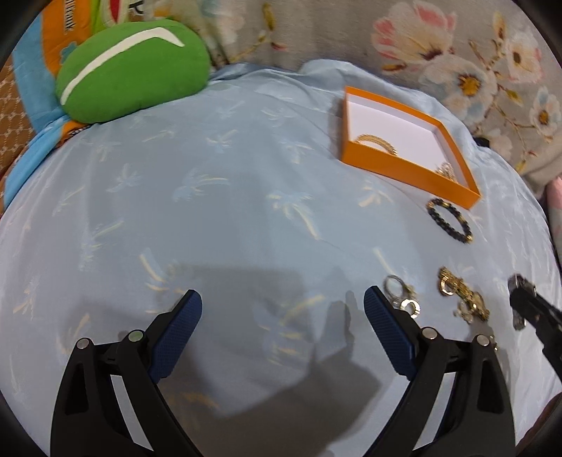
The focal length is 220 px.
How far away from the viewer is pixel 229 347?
4.00 inches

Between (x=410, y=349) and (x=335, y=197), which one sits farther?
(x=335, y=197)

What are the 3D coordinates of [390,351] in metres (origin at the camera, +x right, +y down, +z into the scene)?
(0.048, 0.054, 0.075)

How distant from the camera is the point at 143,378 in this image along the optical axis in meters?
0.044

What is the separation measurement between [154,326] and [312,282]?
0.311ft

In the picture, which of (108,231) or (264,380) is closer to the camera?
(264,380)

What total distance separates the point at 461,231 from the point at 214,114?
1.172 feet

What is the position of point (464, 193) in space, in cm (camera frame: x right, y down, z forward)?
(23.5, -4.4, 19.9)

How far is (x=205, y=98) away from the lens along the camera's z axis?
298 millimetres

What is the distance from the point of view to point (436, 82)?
12.22 inches

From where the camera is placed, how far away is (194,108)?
27.9cm

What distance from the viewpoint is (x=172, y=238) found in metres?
0.140

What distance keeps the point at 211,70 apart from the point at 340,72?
309mm

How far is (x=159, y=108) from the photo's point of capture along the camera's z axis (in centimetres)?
28.5

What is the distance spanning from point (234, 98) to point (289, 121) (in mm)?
107

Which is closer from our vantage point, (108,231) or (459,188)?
(108,231)

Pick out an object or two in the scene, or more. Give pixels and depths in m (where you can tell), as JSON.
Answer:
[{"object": "ring charm", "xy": [400, 292]}, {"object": "blue cloth", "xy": [228, 193], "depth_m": 0.174}, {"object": "green cushion", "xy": [134, 70], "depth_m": 0.241}, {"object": "orange box", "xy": [404, 169], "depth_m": 0.208}]

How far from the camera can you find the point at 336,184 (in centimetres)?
20.0
